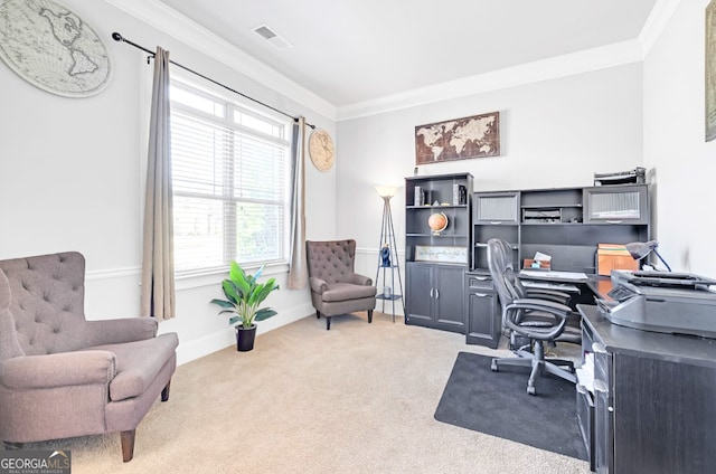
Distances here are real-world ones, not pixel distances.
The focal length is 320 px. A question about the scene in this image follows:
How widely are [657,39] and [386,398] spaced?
12.2ft

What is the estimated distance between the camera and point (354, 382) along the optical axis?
8.30ft

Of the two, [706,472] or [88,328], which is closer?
[706,472]

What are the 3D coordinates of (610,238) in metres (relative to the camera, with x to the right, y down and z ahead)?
(2.56, 0.02, 3.29)

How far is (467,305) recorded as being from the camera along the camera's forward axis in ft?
11.4

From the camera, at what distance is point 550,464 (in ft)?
5.40

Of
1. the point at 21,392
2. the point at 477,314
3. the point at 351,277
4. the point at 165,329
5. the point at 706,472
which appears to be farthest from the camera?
the point at 351,277

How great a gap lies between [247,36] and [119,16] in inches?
39.7

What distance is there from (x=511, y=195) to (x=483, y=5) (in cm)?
178

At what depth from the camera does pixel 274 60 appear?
3.54 meters

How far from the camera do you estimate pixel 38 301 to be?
1.87m

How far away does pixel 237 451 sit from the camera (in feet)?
5.72

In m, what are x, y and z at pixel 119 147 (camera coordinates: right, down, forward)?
(-1.85, -0.70, 2.51)

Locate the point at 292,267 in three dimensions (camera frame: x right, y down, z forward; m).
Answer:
(-0.82, 0.38, 4.04)

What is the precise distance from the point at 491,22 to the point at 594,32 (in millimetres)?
1037

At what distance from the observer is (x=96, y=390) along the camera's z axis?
156 cm

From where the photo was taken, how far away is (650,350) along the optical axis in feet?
3.98

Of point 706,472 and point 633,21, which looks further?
point 633,21

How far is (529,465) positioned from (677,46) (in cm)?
301

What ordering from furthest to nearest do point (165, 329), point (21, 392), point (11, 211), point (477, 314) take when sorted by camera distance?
point (477, 314) > point (165, 329) > point (11, 211) > point (21, 392)

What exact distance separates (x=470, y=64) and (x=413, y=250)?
2284 mm

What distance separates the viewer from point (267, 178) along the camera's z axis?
152 inches

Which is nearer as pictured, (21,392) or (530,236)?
(21,392)
